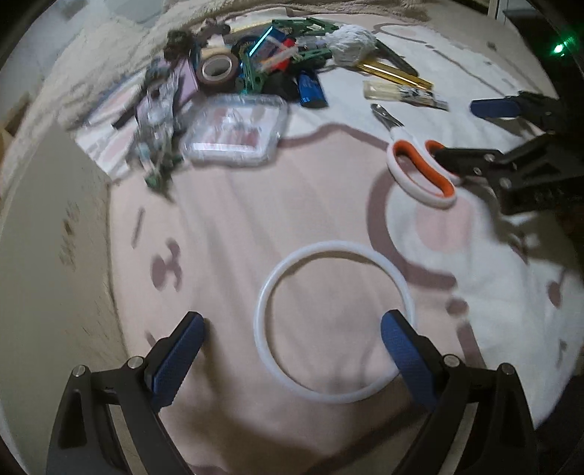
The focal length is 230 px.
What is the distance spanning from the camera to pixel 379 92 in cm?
15.6

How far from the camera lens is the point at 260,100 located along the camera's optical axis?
0.168 meters

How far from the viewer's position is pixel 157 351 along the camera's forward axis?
0.070 meters

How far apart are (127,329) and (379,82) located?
0.924ft

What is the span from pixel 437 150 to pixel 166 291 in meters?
0.201

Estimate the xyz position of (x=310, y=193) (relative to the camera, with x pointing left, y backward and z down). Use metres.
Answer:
(-0.011, -0.132, -0.026)

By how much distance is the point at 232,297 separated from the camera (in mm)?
117

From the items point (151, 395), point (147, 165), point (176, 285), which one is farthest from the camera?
point (147, 165)

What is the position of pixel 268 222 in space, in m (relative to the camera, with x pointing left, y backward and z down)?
(0.013, -0.130, -0.009)

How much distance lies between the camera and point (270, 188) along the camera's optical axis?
0.139 metres

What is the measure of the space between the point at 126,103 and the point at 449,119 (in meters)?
0.448

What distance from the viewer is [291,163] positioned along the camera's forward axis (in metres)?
0.144

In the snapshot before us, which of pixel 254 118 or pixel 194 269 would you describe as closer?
pixel 194 269

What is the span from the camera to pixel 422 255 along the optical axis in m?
0.105

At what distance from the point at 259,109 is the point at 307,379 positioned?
0.632 ft

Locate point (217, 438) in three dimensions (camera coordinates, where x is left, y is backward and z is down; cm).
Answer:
(4.2, -8.7, 11.3)

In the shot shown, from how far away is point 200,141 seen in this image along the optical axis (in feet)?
0.524

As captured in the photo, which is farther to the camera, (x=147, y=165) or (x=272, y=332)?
(x=147, y=165)

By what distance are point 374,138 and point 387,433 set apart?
0.178 metres

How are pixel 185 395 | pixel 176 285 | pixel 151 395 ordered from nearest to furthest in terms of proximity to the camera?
pixel 151 395 → pixel 185 395 → pixel 176 285

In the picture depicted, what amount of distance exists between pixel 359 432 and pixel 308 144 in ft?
0.575

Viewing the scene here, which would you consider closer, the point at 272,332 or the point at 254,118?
the point at 272,332

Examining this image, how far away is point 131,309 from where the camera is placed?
12.8 centimetres
